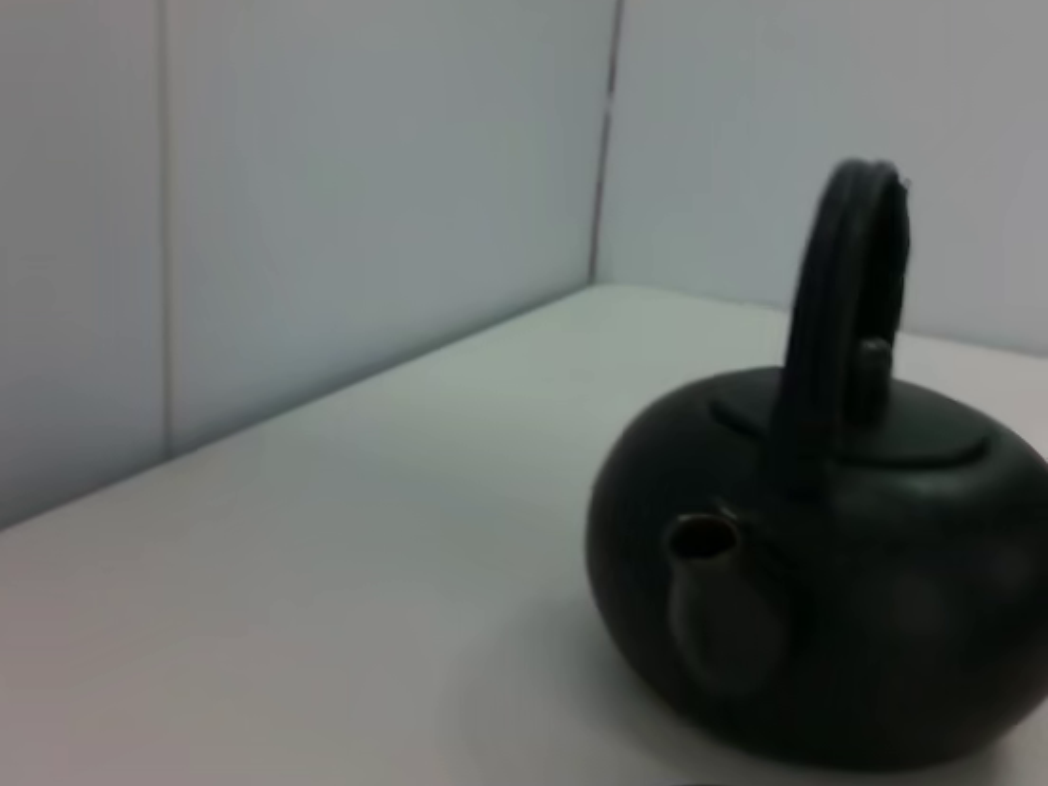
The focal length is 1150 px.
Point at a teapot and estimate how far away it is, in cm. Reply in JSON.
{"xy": [842, 587], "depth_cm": 28.1}
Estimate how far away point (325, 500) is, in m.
0.47
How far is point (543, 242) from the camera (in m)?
0.78
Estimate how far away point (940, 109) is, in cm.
70.2
